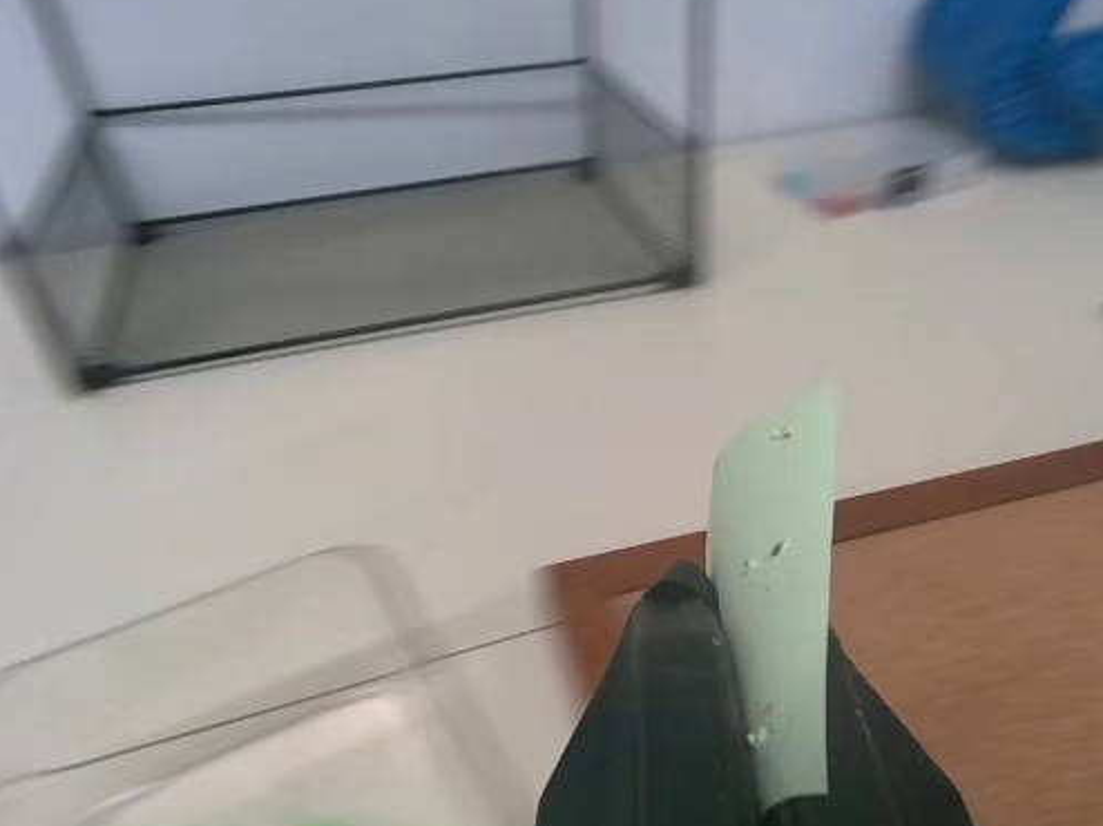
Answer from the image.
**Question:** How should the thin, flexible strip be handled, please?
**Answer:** Gently, without creasing or tearing it.

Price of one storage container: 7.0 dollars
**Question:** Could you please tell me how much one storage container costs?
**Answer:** 7.0 dollars

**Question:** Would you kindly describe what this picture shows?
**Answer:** A dark gripper is in front of a pale green strip above a whitish surface, with a brown wooden board, a clear plastic container, a dark-framed rack and a blue object around it.

**Question:** Ignore everything else; how wide is the green note at (775, 577)? [millimetres] No need to be exact. Reply in plain English.
**Answer:** Somewhere near 10 millimeters.

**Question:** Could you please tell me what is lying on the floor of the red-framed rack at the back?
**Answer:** The frame at the back is actually dark grey or black rather than red, and its base looks empty.

